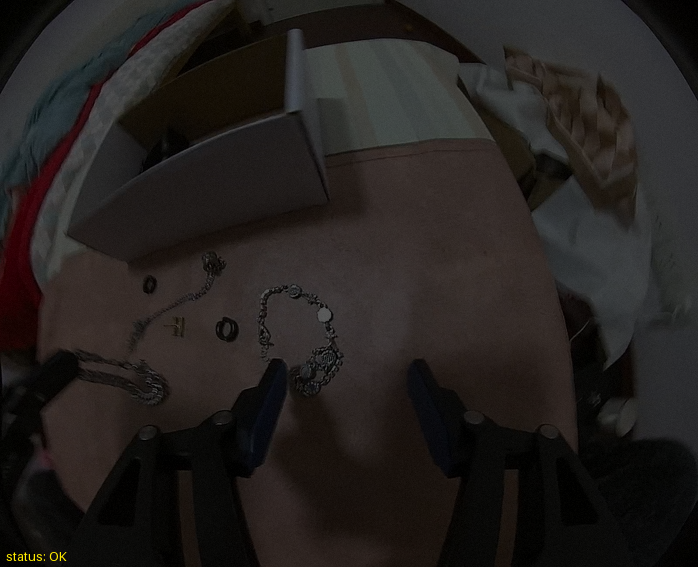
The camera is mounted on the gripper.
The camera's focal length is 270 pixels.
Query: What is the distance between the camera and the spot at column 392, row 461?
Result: Looking through the camera, the spot at column 392, row 461 is about 118 millimetres away.
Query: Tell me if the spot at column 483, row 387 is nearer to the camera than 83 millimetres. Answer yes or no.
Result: No
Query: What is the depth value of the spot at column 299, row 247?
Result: The camera sees the spot at column 299, row 247 at a depth of 151 millimetres.
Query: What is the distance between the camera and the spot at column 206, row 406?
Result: The spot at column 206, row 406 has a depth from the camera of 136 millimetres.
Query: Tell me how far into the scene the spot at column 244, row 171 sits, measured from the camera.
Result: From the lens, the spot at column 244, row 171 is about 114 millimetres away.
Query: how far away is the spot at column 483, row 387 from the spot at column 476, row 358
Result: Measured in 3D, the distance from the spot at column 476, row 358 to the spot at column 483, row 387 is 16 millimetres.
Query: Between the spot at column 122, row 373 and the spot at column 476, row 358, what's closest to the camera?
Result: In the comparison between the spot at column 122, row 373 and the spot at column 476, row 358, the closer to the camera is the spot at column 476, row 358.
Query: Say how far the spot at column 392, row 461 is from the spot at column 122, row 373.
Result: A string stretched from the spot at column 392, row 461 to the spot at column 122, row 373 would measure 203 millimetres.
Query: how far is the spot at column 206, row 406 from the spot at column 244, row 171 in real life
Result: A string stretched from the spot at column 244, row 171 to the spot at column 206, row 406 would measure 133 millimetres.
